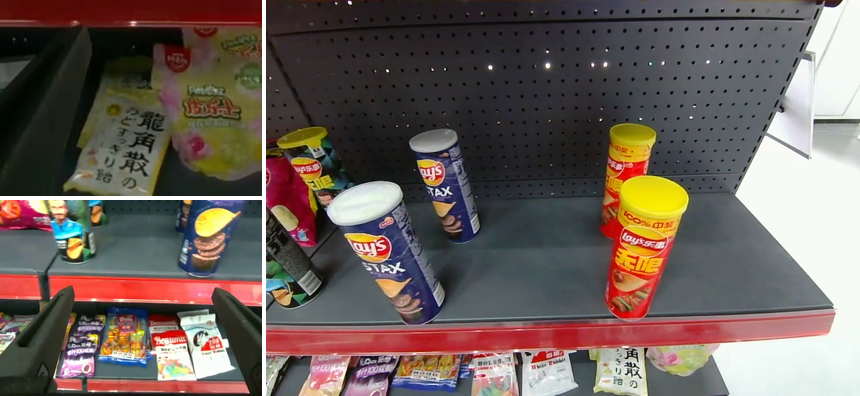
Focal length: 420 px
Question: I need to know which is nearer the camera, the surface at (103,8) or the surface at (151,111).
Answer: The surface at (103,8)

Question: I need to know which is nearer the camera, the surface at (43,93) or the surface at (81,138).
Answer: The surface at (43,93)

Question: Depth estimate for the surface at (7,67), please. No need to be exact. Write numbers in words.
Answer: Seven hundred sixty-five millimetres

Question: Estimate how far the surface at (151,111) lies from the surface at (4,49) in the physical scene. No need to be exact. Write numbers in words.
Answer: Three hundred nineteen millimetres

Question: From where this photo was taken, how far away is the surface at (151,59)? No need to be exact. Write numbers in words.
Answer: Seven hundred sixty-seven millimetres

